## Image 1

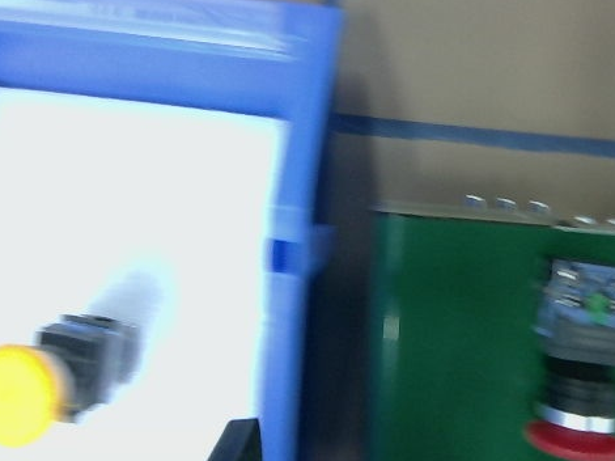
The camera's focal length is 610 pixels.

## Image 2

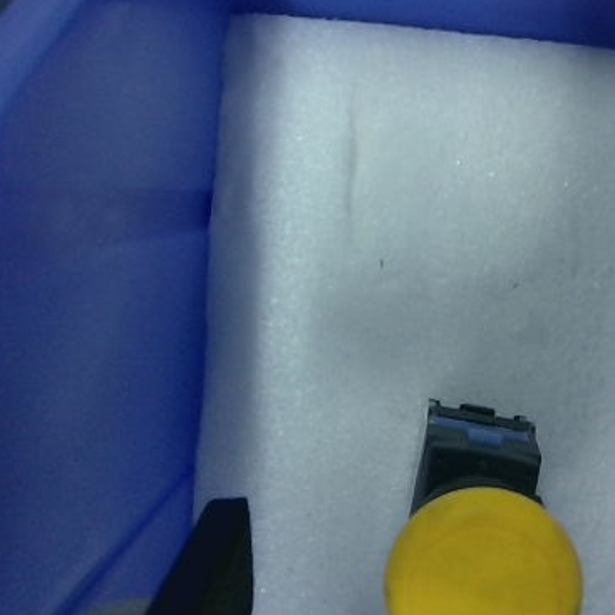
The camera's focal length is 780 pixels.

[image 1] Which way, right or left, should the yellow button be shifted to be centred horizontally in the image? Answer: Right
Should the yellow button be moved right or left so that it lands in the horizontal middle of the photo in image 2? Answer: Left
